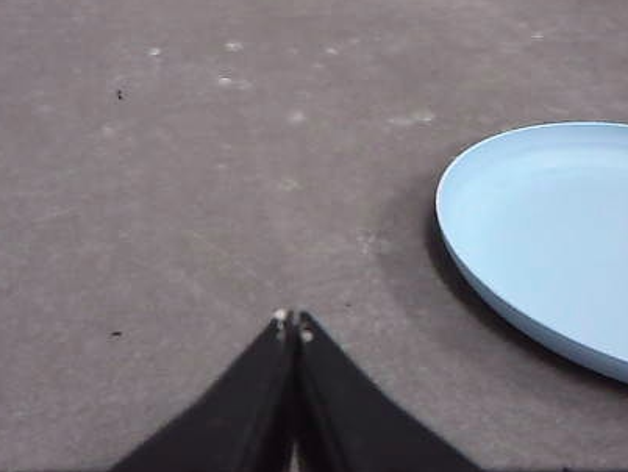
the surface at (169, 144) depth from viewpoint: 0.441 m
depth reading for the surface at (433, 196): 0.399 m
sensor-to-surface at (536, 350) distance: 0.302 m
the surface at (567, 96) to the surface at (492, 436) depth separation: 0.245 m
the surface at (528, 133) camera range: 0.408 m
